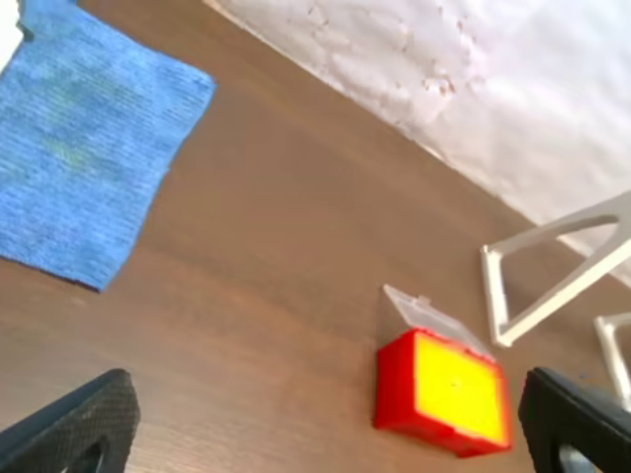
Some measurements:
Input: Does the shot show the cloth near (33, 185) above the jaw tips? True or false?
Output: True.
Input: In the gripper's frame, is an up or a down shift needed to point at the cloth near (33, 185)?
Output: down
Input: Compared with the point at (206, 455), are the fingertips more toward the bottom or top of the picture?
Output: Top.
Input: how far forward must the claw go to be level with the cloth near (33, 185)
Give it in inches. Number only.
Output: 9.6
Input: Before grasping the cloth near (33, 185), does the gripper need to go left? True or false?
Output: True.
